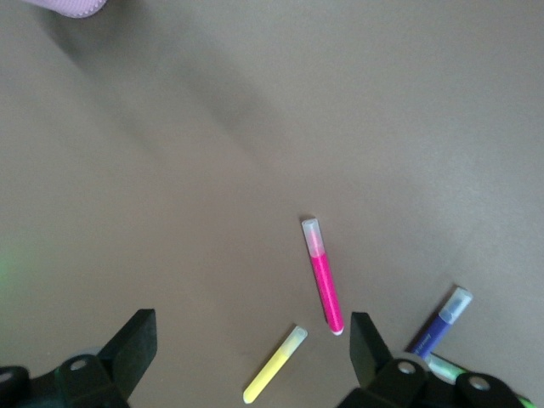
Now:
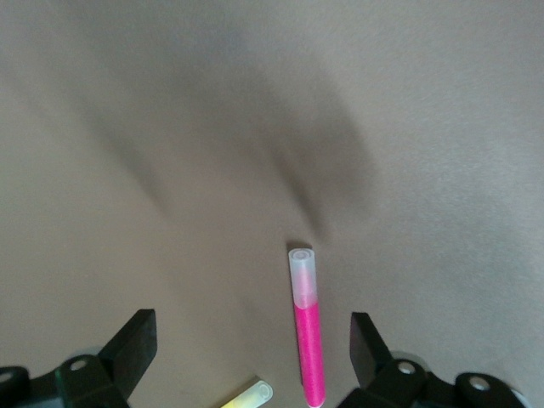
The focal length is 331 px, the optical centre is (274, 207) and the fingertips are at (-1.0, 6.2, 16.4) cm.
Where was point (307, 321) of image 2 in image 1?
[321, 266]
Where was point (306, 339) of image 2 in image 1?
[322, 280]
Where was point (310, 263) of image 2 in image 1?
[316, 226]
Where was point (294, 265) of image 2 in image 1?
[305, 228]
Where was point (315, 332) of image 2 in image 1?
[328, 274]
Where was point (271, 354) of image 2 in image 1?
[301, 302]
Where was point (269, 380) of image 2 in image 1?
[302, 324]
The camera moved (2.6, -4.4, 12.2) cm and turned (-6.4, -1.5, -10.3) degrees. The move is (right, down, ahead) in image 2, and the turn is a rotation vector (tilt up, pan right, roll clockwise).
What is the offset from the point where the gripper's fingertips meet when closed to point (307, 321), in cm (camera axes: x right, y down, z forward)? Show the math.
In image 1: (321, 266)
Lens distortion: small
Without the rotation = (321, 266) rotated by (6.4, 1.5, 10.3) degrees = (321, 237)
Shift in y = 237 - 321 = -84 px
Pixels from centre = 237 - 207 = 30 px
Depth = (focal length · move down - pixels from centre · move ahead) / shift = (331 · (-4.4) - 30 · 12.2) / (-84) = (-1456.4 - 366) / (-84) = -1822.4 / (-84) = 21.7 cm
Right of the camera = (x - centre x) · depth / focal length = (307 - 274) · 21.7 / 331 = 2.2 cm
Down from the camera = (y - centre y) · depth / focal length = (321 - 207) · 21.7 / 331 = 7.5 cm
From the fingertips = (right, down, depth) - fingertips = (2.2, 7.5, 21.7) - (-1.0, 6.2, 16.4) = (3.2, 1.3, 5.3) cm
Would the fingertips close on that exact spot? no
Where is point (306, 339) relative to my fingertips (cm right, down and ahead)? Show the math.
In image 1: (322, 280)
Lens distortion: small
Without the rotation = (322, 280) rotated by (6.4, 1.5, 10.3) degrees = (319, 250)
Shift in y = 250 - 339 = -89 px
Pixels from centre = 250 - 207 = 43 px
Depth = (focal length · move down - pixels from centre · move ahead) / shift = (331 · (-4.4) - 43 · 12.2) / (-89) = (-1456.4 - 524.6) / (-89) = -1981 / (-89) = 22.3 cm
Right of the camera = (x - centre x) · depth / focal length = (306 - 274) · 22.3 / 331 = 2.2 cm
Down from the camera = (y - centre y) · depth / focal length = (339 - 207) · 22.3 / 331 = 8.9 cm
From the fingertips = (right, down, depth) - fingertips = (2.2, 8.9, 22.3) - (-1.0, 6.2, 16.4) = (3.2, 2.7, 5.9) cm
Would the fingertips close on that exact spot? no
